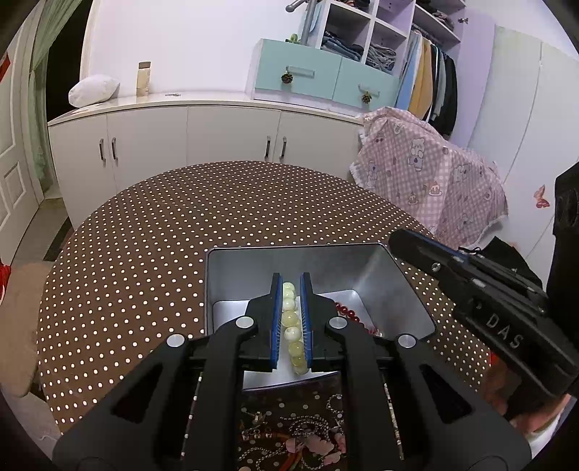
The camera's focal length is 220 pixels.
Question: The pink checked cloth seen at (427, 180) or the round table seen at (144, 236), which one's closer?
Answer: The round table is nearer.

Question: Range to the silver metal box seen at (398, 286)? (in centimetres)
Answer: Its depth is about 15.6 cm.

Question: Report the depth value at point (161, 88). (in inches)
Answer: Roughly 36.8 in.

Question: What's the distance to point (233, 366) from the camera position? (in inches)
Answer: It's about 2.2 in away.

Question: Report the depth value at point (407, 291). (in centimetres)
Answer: Its depth is about 14.5 cm.

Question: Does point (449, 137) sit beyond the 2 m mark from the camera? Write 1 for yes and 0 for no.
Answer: 0

